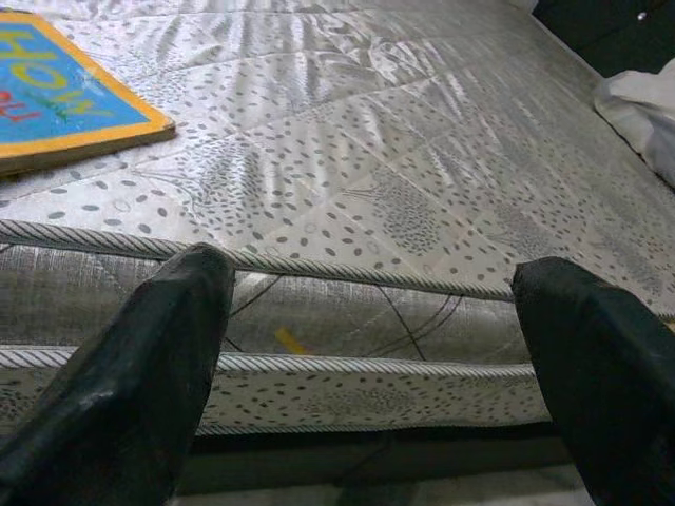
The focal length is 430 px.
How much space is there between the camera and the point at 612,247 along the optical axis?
497 millimetres

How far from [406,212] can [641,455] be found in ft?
1.038

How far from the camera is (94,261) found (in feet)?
0.771

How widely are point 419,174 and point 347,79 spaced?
17.6cm

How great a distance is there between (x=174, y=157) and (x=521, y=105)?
0.638 metres

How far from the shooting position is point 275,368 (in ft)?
0.976

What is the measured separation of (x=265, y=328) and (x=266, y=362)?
30 mm

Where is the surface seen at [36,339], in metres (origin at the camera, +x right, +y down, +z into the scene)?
(-0.172, 0.052, 0.243)

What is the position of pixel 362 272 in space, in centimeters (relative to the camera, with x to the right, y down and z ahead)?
(1.6, 1.6, 29.6)

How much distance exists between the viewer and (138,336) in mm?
61

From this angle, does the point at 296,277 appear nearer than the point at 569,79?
Yes

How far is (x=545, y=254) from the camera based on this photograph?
0.422 meters

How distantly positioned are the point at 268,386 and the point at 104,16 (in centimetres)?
38.0

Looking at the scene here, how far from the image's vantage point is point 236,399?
0.323 meters

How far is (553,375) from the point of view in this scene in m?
0.085

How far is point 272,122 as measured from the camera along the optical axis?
0.392m

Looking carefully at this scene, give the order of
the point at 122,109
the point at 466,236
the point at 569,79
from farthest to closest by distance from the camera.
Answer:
1. the point at 569,79
2. the point at 466,236
3. the point at 122,109

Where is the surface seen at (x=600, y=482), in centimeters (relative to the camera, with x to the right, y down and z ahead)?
(4.3, 3.9, 7.1)

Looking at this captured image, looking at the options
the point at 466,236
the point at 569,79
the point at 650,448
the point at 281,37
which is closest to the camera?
the point at 650,448

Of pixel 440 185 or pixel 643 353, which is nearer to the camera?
pixel 643 353

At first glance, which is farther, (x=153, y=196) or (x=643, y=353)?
(x=153, y=196)

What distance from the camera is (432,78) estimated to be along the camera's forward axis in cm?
65.0

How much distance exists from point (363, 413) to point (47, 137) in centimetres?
32.1
